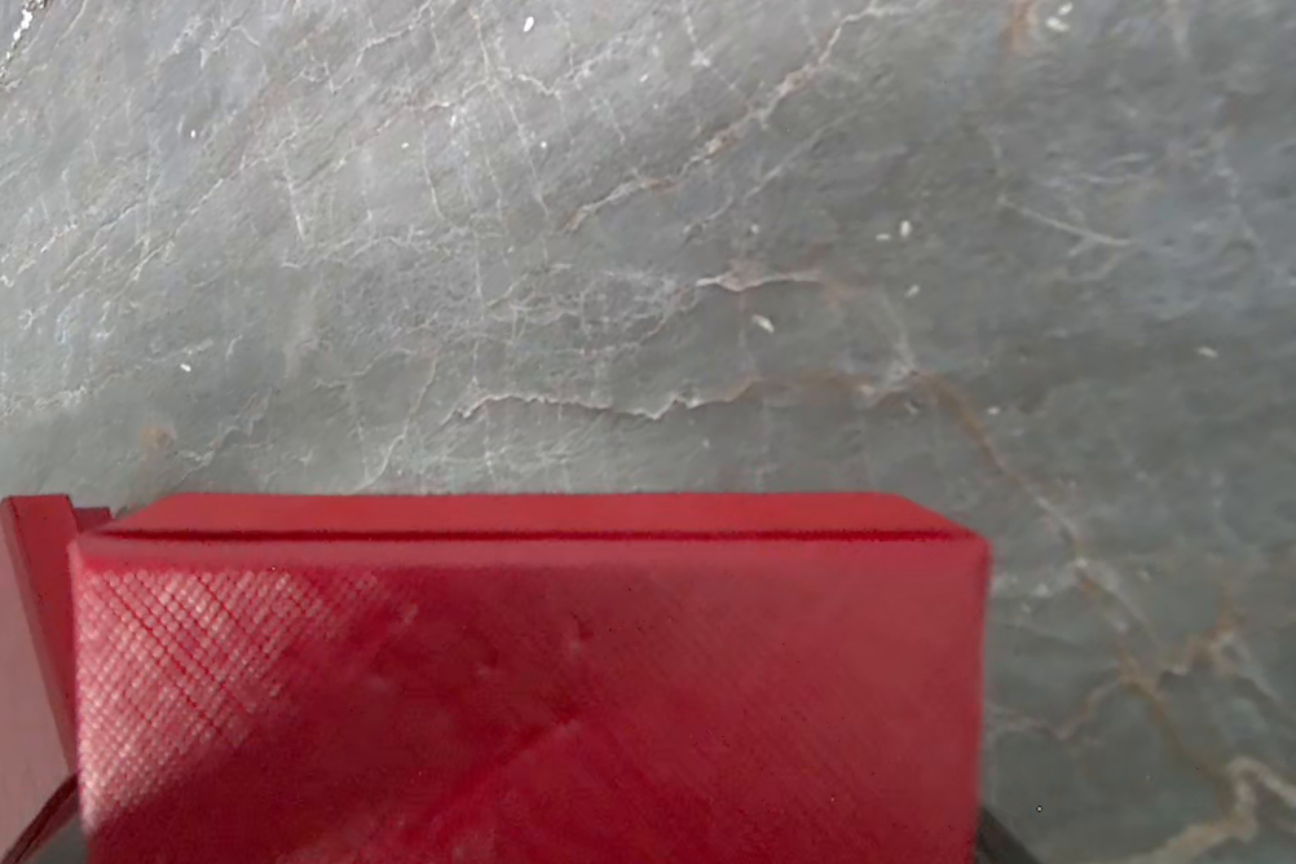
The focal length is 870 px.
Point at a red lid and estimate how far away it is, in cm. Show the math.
Location: (521, 680)
Endpoints: (83, 805), (978, 805)
Size in pixels = 978 − 83 = 895 px
Actual size ≈ 7.9 cm
Depth = focal length × actual size / size in pixels = 870 × 7.9 / 895 = 7.7 cm
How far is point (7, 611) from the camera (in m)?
0.251
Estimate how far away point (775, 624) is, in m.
0.077
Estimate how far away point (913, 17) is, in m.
0.148
